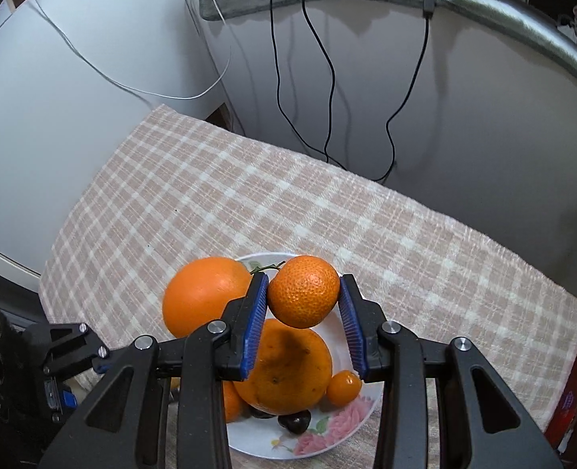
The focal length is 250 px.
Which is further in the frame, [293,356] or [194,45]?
[194,45]

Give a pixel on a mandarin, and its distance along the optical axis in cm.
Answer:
[303, 296], 10.6 cm

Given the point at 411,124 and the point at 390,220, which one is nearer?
the point at 390,220

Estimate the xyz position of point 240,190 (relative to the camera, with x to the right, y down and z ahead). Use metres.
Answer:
(-0.056, -0.050, 0.278)

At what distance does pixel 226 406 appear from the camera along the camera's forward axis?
144mm

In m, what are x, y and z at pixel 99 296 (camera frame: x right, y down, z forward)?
(-0.258, 0.089, 0.254)

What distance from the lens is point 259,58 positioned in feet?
1.270

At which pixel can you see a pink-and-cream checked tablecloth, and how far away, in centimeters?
(418,254), 21.2 centimeters

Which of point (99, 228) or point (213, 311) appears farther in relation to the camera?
point (99, 228)

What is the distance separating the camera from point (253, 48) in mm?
369

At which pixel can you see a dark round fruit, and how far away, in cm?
[295,420], 14.6 cm

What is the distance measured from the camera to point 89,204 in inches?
13.04

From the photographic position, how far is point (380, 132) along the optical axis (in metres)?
0.392

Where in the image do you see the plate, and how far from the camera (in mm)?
(351,426), 139 mm

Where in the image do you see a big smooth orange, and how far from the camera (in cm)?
[203, 298], 14.7 cm

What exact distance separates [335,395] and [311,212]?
0.174 m

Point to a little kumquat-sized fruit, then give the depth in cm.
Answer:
[343,388], 14.6 cm

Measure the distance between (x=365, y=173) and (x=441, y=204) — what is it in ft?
0.601

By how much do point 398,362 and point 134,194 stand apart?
37.9cm

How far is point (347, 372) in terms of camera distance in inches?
6.07

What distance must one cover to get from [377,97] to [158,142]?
0.371 metres

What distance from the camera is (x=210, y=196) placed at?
0.931 ft

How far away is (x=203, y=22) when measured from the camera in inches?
13.61
